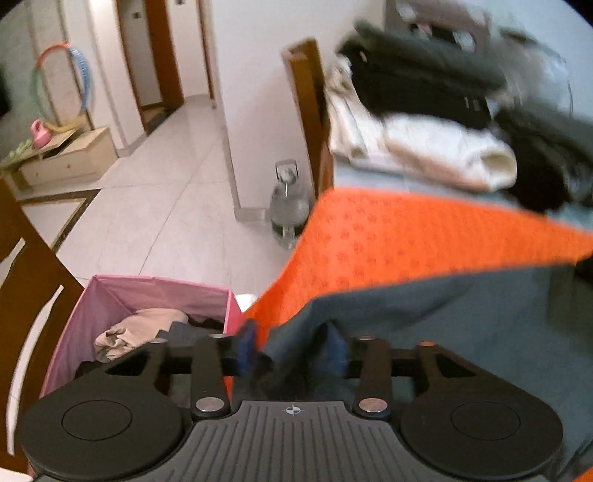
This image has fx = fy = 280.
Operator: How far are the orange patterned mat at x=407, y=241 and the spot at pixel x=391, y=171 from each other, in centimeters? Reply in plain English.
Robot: distance from the orange patterned mat at x=407, y=241 to the spot at pixel x=391, y=171 is roughly 13.1 centimeters
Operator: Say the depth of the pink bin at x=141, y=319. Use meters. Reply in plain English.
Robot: From the lens, the pink bin at x=141, y=319 is about 0.418 meters away.
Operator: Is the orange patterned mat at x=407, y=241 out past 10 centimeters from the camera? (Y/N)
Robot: Y
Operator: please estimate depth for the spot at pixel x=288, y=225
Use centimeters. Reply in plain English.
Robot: Looking through the camera, the spot at pixel x=288, y=225 is about 118.3 centimeters away.
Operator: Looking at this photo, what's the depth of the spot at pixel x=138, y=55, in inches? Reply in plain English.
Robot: The distance from the camera to the spot at pixel x=138, y=55 is 90.0 inches.
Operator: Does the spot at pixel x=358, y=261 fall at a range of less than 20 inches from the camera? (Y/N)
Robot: Y
